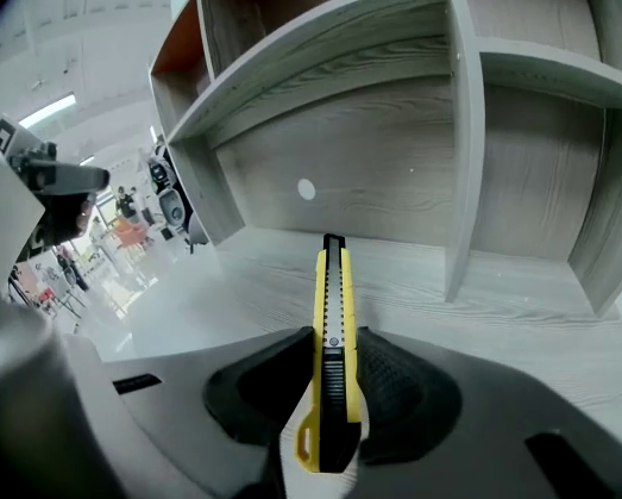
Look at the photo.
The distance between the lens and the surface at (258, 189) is 49 cm.
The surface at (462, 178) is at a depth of 14 cm.
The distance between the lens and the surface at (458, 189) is 16 cm.
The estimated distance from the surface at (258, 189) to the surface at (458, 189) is 47 cm.
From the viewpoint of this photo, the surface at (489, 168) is 17 cm away.
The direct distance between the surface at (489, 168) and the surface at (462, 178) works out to 11 cm.
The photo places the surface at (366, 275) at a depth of 28 cm.
